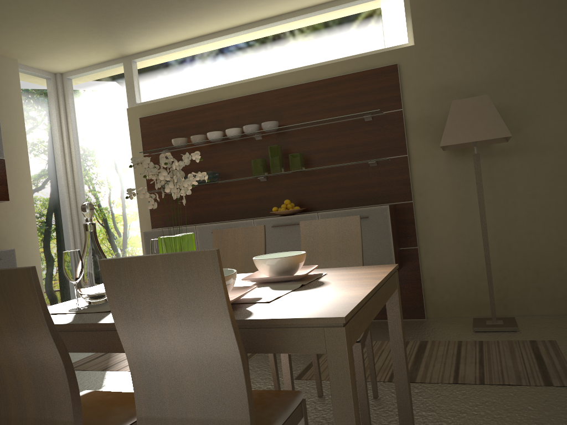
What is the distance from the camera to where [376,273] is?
6.67 feet

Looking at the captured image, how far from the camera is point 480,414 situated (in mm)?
2388

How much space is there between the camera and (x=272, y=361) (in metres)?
2.89

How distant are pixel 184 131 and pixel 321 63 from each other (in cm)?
157

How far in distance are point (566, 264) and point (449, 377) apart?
1.74 meters

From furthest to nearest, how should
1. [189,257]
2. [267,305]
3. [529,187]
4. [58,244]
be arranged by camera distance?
[58,244]
[529,187]
[267,305]
[189,257]

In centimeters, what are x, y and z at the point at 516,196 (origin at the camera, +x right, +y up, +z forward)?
(192, 13, 403)

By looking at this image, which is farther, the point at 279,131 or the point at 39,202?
the point at 39,202

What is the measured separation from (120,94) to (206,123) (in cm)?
128

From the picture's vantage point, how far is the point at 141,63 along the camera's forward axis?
5.44m

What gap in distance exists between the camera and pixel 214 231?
3071 millimetres

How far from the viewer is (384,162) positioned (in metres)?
4.37

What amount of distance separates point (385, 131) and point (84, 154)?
3.55 m

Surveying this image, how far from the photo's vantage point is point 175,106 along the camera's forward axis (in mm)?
5173

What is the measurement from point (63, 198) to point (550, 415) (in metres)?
5.27

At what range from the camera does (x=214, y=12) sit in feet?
15.0

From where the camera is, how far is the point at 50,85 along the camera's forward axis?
18.9ft

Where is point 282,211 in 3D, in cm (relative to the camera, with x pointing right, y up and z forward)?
(-1, 1, 437)

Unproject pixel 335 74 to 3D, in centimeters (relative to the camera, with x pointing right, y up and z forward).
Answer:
(48, 128, 453)

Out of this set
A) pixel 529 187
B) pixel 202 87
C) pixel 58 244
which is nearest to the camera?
pixel 529 187

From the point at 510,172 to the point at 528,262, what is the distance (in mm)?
745

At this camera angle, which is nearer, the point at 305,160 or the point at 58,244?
the point at 305,160

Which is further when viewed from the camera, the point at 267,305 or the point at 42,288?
the point at 42,288
